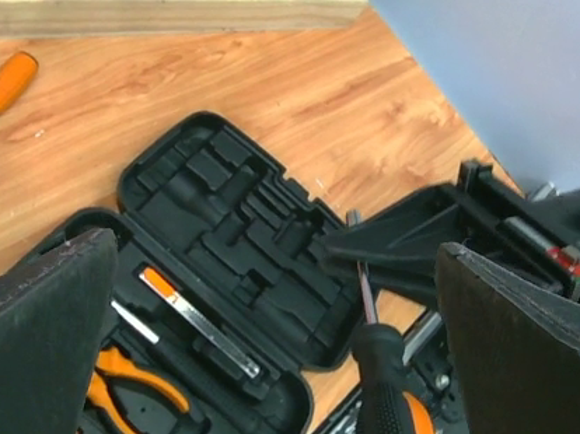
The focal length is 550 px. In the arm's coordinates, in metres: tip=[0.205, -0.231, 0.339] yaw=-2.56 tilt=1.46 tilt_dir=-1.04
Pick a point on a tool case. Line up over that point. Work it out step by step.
Tool case: pixel (227, 189)
Where the gripper would land: (80, 417)
Offset right in the picture ≈ 0.091 m
Offset up in the picture ≈ 0.211 m
Picture right, in the arm's axes = (cos(yaw), sin(yaw)) = (cos(-2.56), sin(-2.56)) = (-0.836, -0.549)
Picture up, in the arm's axes = (-sin(yaw), cos(yaw)) = (0.549, -0.836)
Move = offset right × picture right + offset up × picture up = 0.091 × (-0.836, -0.549) + 0.211 × (0.549, -0.836) = (0.040, -0.226) m
Target = tip + move = (0.205, -0.231) + (0.040, -0.226) = (0.245, -0.457) m
Distance to move = √(0.040² + (-0.226)²) = 0.230 m
Lined up before the move (within 0.02 m)? 0.230 ≥ 0.02, so no
